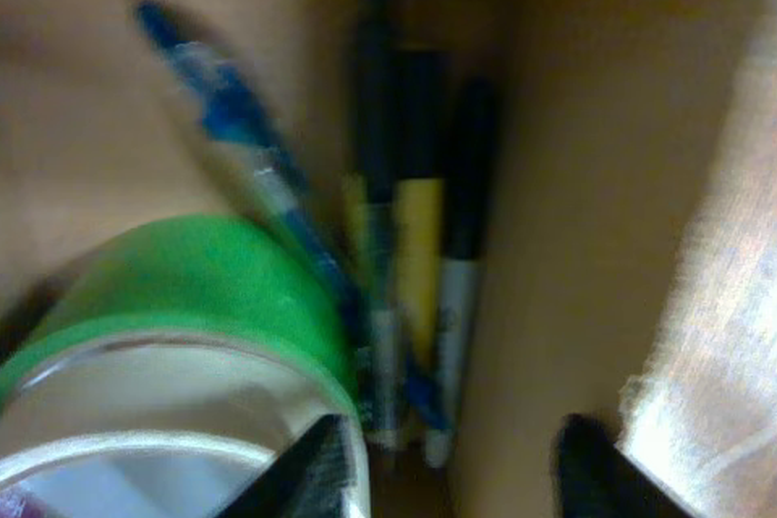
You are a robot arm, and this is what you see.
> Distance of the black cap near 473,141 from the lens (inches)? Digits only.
6
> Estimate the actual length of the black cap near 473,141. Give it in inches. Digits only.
2
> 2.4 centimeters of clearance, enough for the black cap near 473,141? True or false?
true
